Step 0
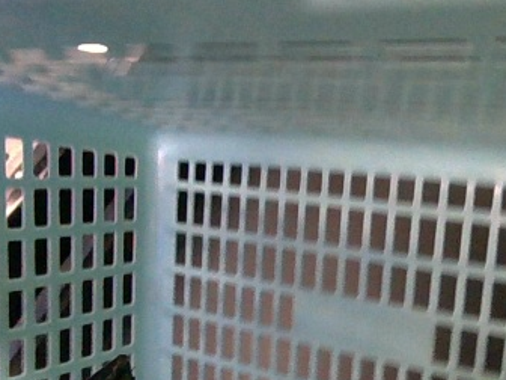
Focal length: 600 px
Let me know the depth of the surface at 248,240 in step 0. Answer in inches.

14.4 inches.

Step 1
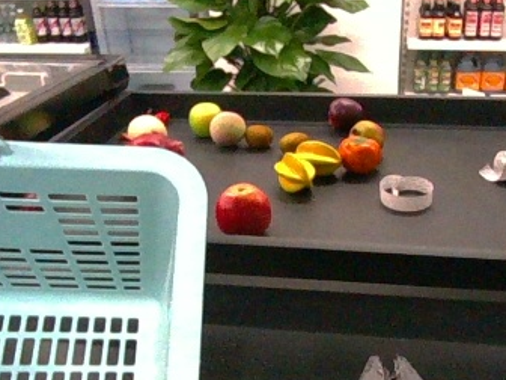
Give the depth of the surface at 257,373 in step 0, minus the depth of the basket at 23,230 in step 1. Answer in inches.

-2.6 inches.

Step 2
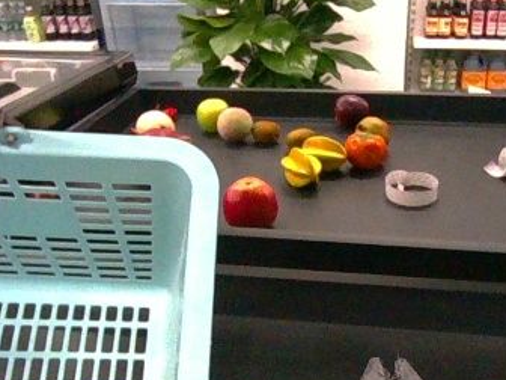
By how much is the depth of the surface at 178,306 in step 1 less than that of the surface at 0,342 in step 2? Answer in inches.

7.1 inches.

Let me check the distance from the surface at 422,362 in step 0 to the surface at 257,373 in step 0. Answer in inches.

4.2 inches.

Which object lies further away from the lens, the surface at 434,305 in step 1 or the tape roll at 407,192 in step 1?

The tape roll at 407,192 in step 1.

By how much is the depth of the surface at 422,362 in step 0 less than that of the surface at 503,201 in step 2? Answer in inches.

29.2 inches.

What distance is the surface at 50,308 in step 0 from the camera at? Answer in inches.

13.9 inches.

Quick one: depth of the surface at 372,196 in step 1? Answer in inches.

43.8 inches.

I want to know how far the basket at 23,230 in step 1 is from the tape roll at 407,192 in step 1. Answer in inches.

31.7 inches.

